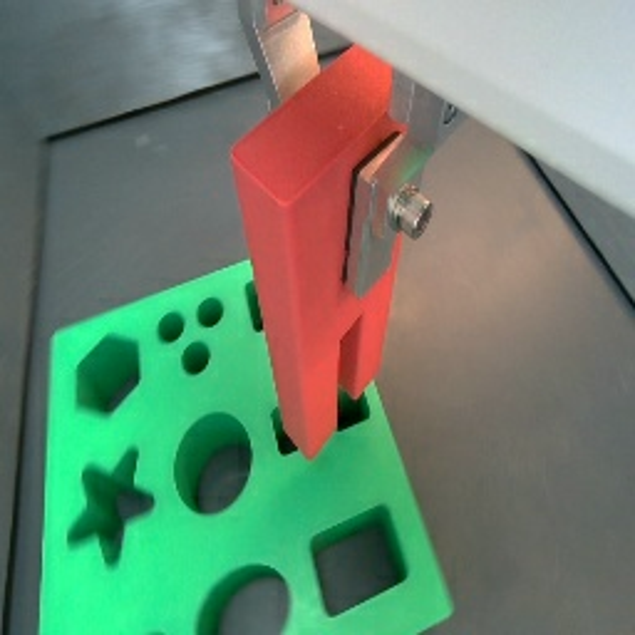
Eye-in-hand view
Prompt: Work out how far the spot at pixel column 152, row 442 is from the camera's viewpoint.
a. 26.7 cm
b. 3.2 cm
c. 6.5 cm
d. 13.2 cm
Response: a.

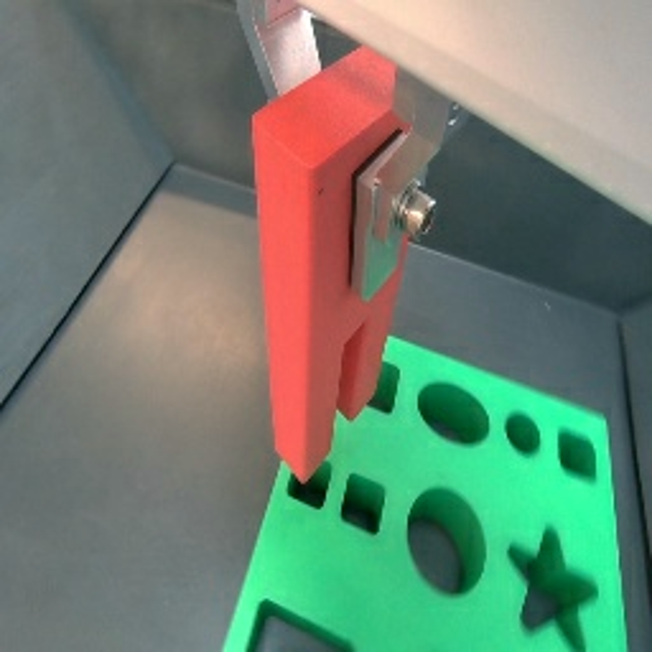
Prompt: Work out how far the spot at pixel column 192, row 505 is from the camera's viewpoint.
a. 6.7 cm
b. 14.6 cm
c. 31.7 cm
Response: c.

